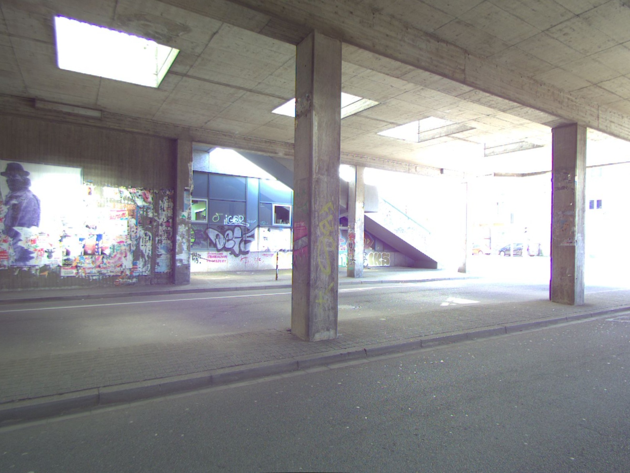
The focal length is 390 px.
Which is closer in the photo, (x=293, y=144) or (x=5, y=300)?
(x=293, y=144)

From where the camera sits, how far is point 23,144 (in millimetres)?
10247

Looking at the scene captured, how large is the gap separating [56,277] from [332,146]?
934 centimetres

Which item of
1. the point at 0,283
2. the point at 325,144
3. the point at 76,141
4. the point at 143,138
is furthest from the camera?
the point at 143,138

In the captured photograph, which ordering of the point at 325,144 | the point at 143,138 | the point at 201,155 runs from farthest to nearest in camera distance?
the point at 201,155
the point at 143,138
the point at 325,144

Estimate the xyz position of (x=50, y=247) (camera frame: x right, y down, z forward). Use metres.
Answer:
(-7.27, 0.30, 10.54)

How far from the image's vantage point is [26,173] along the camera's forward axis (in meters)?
10.3

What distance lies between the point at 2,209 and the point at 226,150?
27.9 feet

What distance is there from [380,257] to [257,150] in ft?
33.7

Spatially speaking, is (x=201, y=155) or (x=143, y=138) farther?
(x=201, y=155)

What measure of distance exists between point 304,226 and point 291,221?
1.25ft

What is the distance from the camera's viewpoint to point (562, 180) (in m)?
9.17

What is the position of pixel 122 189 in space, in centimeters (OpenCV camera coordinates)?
(-575, -135, 1152)

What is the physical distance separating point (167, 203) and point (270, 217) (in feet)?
20.5

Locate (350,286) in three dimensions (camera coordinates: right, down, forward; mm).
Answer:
(1125, 1534, 12323)

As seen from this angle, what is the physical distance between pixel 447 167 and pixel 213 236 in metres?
11.5

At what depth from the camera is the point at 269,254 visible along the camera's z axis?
58.7 feet

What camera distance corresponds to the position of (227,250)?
55.4 ft

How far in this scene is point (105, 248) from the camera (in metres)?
11.3

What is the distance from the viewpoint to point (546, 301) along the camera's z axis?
28.9 feet

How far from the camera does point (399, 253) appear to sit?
22328 millimetres

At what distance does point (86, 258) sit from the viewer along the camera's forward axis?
36.2ft

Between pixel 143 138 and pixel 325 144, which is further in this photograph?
pixel 143 138
